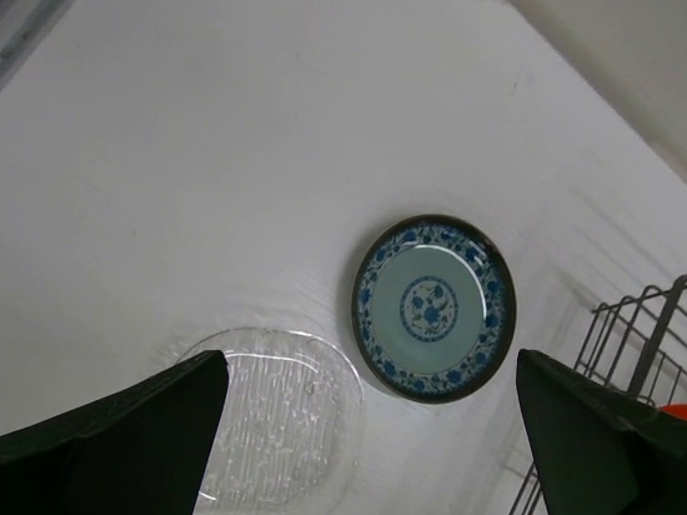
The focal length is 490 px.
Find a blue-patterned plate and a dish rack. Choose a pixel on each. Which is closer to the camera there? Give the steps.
Blue-patterned plate: pixel (435, 300), depth ~ 40.2 cm
Dish rack: pixel (678, 344), depth ~ 52.9 cm
Comparison: 40.2 < 52.9
Answer: blue-patterned plate
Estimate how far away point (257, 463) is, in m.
0.344
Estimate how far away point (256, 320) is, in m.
0.345
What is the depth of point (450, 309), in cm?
40.7
